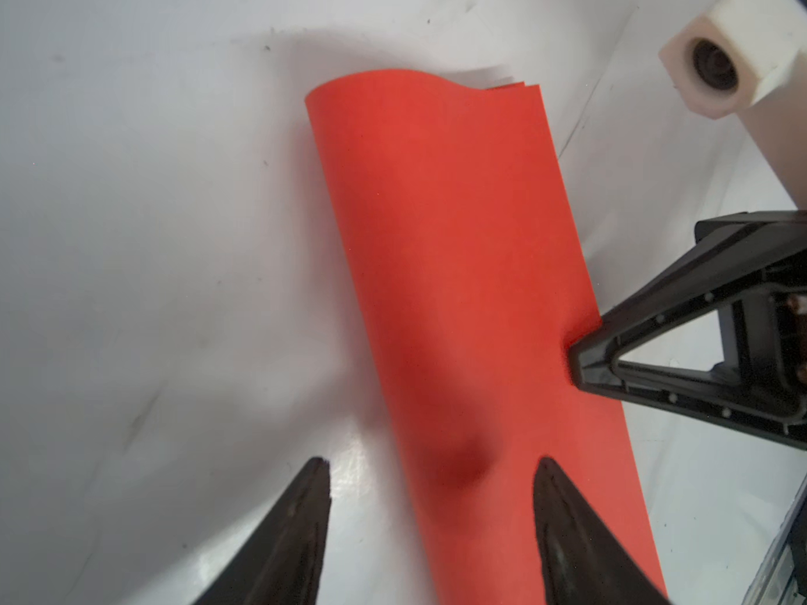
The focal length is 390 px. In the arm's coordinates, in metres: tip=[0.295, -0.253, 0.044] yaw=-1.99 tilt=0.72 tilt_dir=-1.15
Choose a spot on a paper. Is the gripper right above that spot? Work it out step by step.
Paper: pixel (454, 252)
Spot straight below the gripper: (371, 435)
Offset right in the picture ≈ 0.017 m
Offset up in the picture ≈ 0.053 m
Picture right, in the arm's axes = (cos(yaw), sin(yaw)) = (cos(-1.99), sin(-1.99)) = (-0.407, -0.913)
Picture up, in the arm's axes = (-sin(yaw), cos(yaw)) = (0.913, -0.407)
Move = offset right * picture right + offset up * picture up = 0.017 * (-0.407, -0.913) + 0.053 * (0.913, -0.407) = (0.041, -0.037) m
New position = tip + move = (0.295, -0.253) + (0.041, -0.037) = (0.336, -0.290) m
Distance to move = sqrt(0.041^2 + (-0.037)^2) = 0.055 m
Lined up (within 0.02 m)? 0.055 >= 0.02, so no
